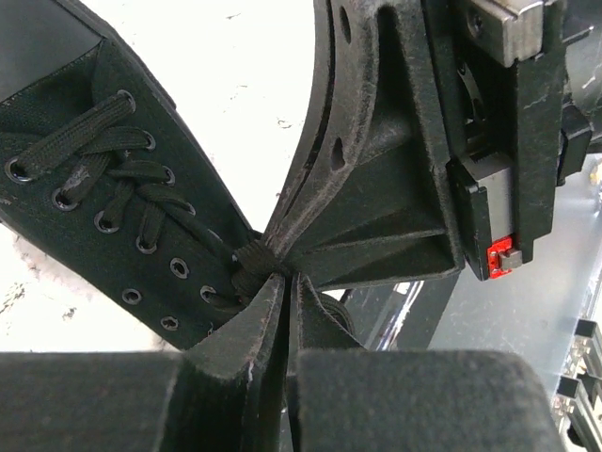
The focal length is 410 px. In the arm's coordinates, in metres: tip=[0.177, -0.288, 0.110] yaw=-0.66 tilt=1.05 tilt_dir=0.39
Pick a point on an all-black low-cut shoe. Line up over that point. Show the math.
All-black low-cut shoe: at (46, 127)
Going straight down, the gripper lands at: (177, 262)
Gap right in the image ≈ -0.068 m
Gap up in the image ≈ 0.055 m
Image right, in the arm's axes = (cos(yaw), sin(yaw)) = (cos(-0.66), sin(-0.66)) = (0.790, -0.613)
Image up, in the arm's axes = (-sin(yaw), cos(yaw)) = (0.613, 0.790)
Move = gap right * image right + gap up * image up = -0.068 * (0.790, -0.613) + 0.055 * (0.613, 0.790) = (-0.020, 0.085) m
Goal = tip + move = (0.177, -0.288) + (-0.020, 0.085) = (0.157, -0.203) m
Length of the move = sqrt((-0.020)^2 + 0.085^2) = 0.087 m
Lined up already (within 0.02 m)? 0.087 >= 0.02, so no
